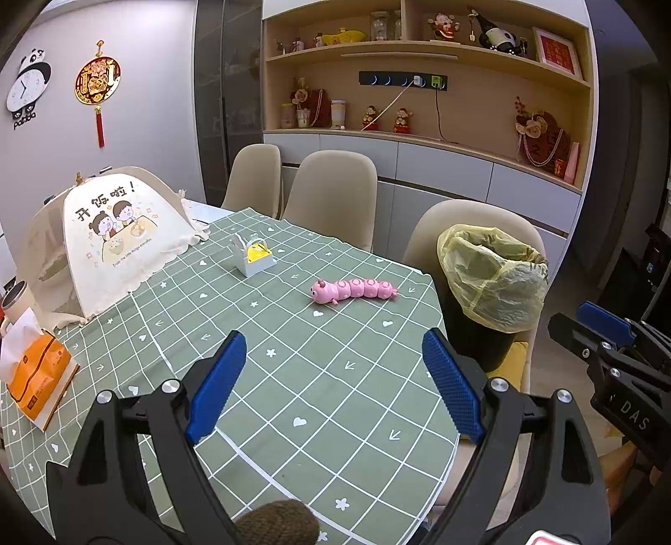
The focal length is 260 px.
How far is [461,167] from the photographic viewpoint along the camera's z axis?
2.953 feet

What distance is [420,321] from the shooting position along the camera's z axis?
0.38 meters

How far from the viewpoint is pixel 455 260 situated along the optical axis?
17.42 inches

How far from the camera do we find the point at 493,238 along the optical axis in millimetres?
527

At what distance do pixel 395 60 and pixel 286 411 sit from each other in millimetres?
1520

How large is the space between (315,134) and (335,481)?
4.432 feet

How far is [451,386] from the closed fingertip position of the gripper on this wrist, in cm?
6.7

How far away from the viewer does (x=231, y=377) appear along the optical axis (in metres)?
0.09

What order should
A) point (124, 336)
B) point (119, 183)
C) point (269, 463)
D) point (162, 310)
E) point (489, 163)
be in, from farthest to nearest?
point (489, 163) → point (119, 183) → point (162, 310) → point (124, 336) → point (269, 463)

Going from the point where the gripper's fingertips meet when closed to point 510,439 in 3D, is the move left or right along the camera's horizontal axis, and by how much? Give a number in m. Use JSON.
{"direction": "right", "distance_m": 0.048}

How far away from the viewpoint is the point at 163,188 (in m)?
0.76

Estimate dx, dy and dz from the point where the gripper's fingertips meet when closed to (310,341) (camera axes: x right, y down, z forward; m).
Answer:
(-0.032, 0.068, 0.219)

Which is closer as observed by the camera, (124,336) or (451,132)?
(124,336)

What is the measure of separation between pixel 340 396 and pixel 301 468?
10.1 cm

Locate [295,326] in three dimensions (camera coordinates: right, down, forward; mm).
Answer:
(-56, 87, 371)

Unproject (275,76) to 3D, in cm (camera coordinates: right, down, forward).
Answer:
(-34.7, -114.5, 120.6)

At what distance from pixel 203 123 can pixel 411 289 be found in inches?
79.77

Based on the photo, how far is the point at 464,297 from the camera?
1.351 ft

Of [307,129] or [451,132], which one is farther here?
[307,129]

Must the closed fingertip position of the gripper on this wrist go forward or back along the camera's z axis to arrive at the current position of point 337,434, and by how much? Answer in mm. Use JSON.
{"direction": "forward", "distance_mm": 107}

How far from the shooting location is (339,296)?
414mm

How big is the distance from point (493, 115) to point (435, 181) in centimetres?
51.1

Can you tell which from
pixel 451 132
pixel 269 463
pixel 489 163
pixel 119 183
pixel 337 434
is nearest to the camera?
pixel 269 463

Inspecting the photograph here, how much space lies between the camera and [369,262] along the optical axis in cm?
52.3

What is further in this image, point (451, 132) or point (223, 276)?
point (451, 132)

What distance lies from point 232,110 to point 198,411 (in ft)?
6.13

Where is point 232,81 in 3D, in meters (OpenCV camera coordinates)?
(-0.669, -1.239, 1.281)
